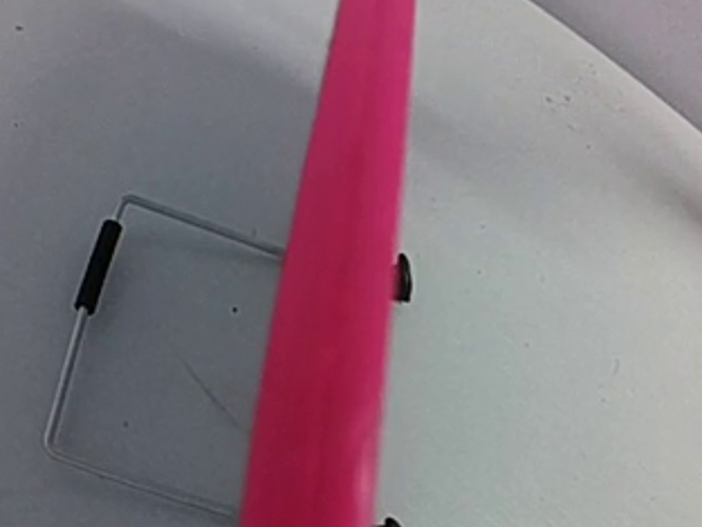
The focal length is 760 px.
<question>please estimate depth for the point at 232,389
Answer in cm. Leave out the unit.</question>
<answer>37.2</answer>
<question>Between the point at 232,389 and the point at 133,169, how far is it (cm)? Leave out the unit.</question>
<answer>15.2</answer>
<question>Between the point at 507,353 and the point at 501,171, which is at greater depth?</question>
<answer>point at 501,171</answer>
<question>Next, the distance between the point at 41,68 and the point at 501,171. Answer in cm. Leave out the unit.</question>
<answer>33.3</answer>
